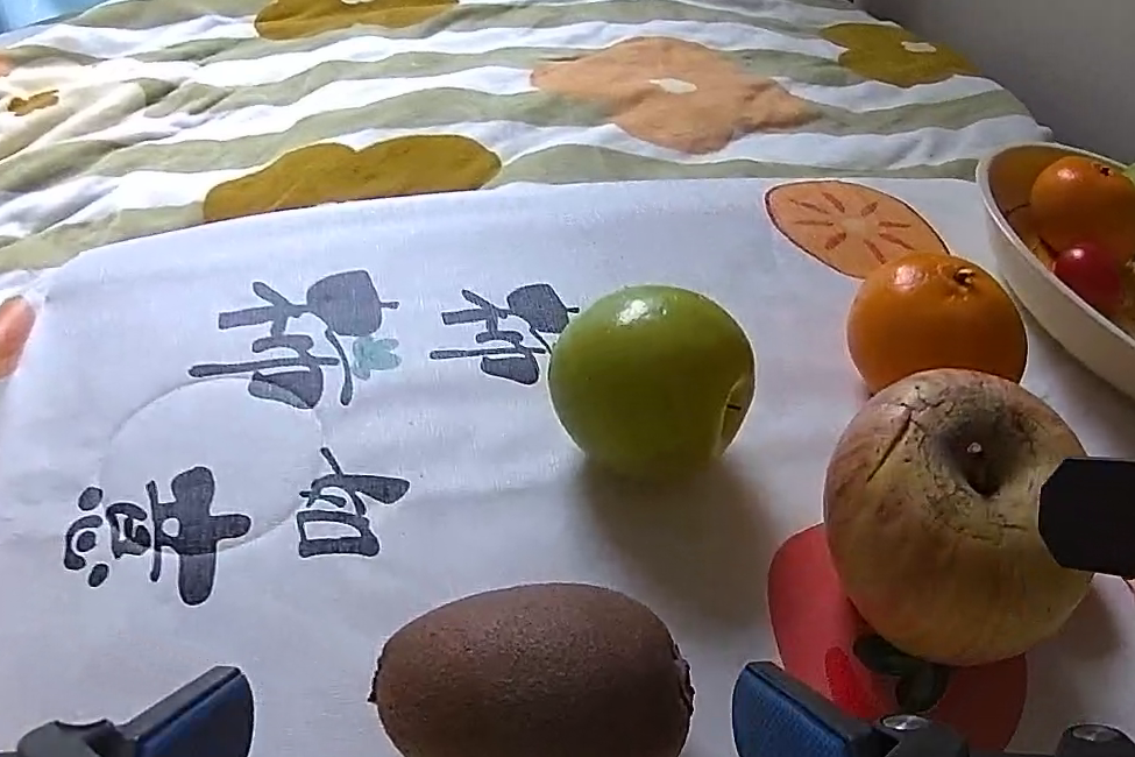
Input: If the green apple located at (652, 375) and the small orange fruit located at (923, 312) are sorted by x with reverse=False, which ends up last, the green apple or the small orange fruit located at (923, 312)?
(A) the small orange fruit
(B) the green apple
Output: (A)
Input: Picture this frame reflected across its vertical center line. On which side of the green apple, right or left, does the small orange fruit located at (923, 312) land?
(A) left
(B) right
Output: (A)
